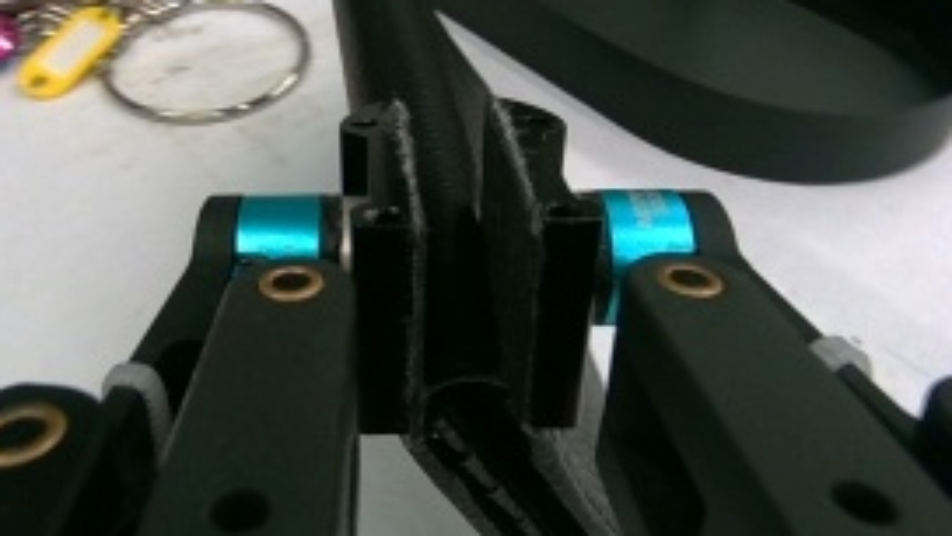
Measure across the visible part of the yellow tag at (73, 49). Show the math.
Real span ≈ 4.6 cm
Endpoints: (26, 93), (111, 15)
Span in the image = √((111 − 26)² + (93 − 15)²) = 115 px
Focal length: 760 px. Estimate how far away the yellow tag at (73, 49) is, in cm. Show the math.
Depth = focal length × real span ÷ span in the image = 760 × 4.6 ÷ 115 = 30.4 cm
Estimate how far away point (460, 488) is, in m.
0.10
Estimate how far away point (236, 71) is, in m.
0.31
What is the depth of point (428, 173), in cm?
12.6
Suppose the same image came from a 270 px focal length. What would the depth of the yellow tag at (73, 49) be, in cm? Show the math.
Depth = focal length × real span ÷ span in the image = 270 × 4.6 ÷ 115 = 10.8 cm
